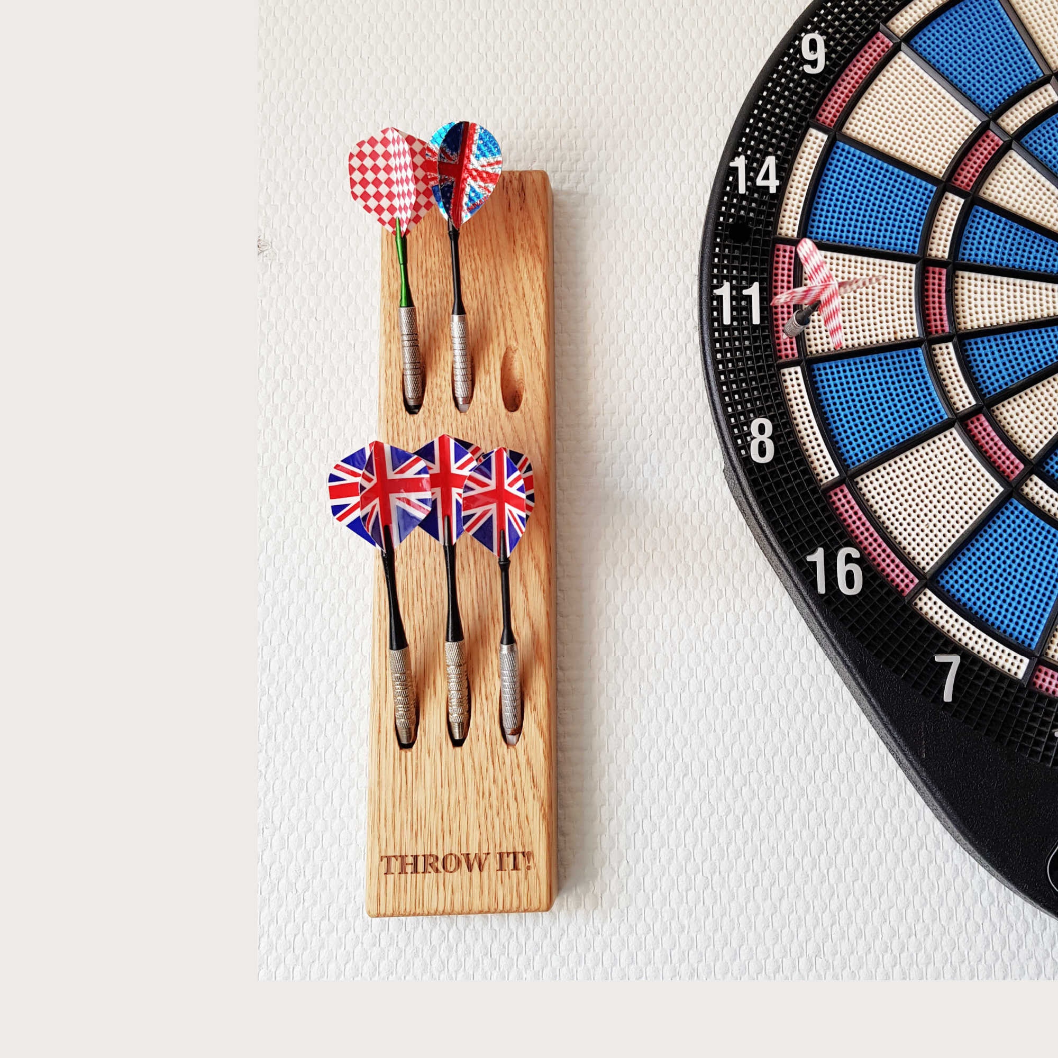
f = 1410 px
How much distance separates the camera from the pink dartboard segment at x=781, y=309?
67.1 cm
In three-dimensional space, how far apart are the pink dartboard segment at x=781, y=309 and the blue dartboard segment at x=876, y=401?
6.3 cm
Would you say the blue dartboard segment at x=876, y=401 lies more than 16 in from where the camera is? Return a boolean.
true
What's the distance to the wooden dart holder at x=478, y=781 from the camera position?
65.7 cm
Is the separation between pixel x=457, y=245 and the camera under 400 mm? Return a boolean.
false
